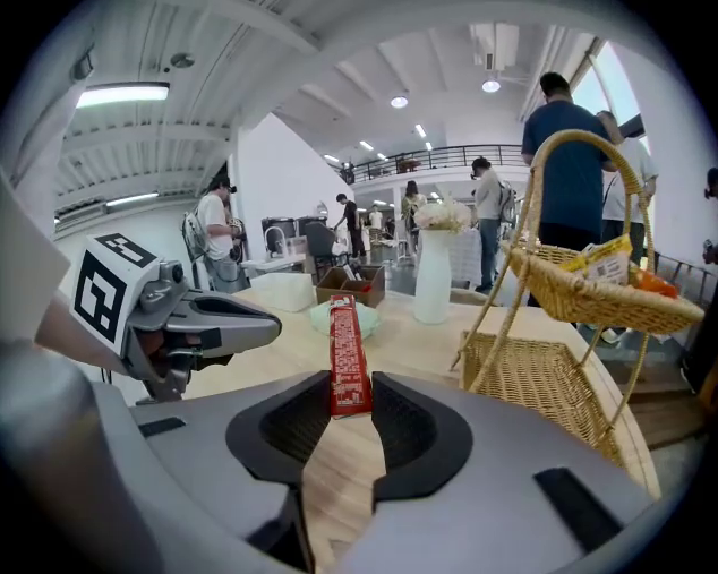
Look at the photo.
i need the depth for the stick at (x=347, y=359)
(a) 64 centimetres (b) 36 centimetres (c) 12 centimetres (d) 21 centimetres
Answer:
(c) 12 centimetres
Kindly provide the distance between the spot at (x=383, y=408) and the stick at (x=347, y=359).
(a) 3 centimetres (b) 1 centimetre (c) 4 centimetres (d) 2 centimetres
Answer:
(c) 4 centimetres
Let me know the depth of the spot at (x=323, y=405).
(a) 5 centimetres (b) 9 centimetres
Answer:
(b) 9 centimetres
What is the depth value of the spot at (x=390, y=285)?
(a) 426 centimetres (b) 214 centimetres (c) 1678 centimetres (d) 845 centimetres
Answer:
(b) 214 centimetres
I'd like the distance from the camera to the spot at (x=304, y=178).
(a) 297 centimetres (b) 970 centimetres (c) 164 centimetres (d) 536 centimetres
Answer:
(a) 297 centimetres
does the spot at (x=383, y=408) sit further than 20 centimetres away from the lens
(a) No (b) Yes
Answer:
(a) No
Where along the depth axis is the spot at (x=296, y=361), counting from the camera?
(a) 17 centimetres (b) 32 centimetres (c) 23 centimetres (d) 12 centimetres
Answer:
(b) 32 centimetres
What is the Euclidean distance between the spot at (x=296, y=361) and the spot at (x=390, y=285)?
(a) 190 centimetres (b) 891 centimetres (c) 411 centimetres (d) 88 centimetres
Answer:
(a) 190 centimetres
